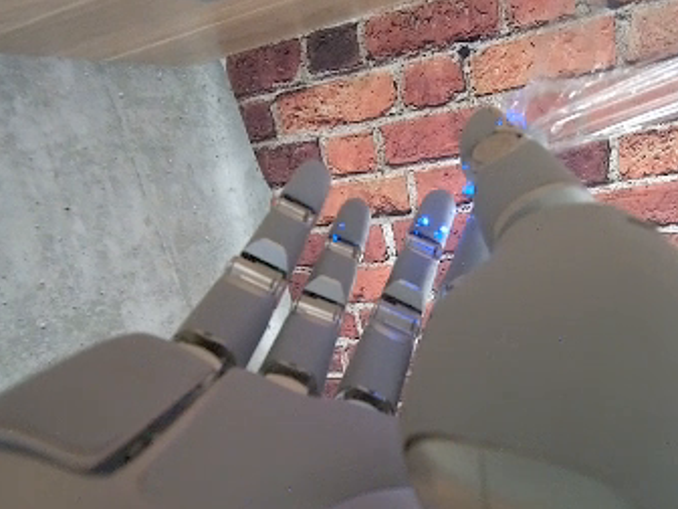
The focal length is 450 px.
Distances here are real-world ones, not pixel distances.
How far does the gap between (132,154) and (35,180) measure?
14.5cm

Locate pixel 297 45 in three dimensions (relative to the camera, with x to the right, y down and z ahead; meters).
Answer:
(-0.055, -0.286, 0.712)

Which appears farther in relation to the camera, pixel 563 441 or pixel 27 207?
pixel 27 207

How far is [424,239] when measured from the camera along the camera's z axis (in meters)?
0.152

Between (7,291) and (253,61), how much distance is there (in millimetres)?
444

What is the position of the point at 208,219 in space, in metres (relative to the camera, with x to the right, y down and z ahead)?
(-0.213, -0.052, 0.802)

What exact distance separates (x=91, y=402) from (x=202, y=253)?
2.413 ft

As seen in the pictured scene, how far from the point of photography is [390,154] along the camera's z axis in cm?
69.9

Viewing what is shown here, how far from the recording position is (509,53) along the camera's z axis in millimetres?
608

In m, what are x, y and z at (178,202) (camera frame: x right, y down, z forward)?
(-0.240, -0.070, 0.741)

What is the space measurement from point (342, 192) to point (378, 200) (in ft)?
0.201

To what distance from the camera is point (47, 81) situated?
1.888 ft

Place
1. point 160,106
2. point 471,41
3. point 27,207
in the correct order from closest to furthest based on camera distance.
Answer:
point 27,207 → point 471,41 → point 160,106

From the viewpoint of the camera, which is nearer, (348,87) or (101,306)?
(101,306)

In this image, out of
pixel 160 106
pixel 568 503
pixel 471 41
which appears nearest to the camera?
pixel 568 503

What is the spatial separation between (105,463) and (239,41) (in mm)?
689

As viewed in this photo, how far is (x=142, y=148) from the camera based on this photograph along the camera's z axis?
0.690 meters

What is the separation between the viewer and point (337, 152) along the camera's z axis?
727mm

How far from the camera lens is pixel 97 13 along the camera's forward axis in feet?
1.513

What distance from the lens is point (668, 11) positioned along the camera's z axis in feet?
1.745

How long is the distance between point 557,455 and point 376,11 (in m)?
0.699

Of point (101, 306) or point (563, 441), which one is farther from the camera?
point (101, 306)

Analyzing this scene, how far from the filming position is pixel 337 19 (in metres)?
0.663
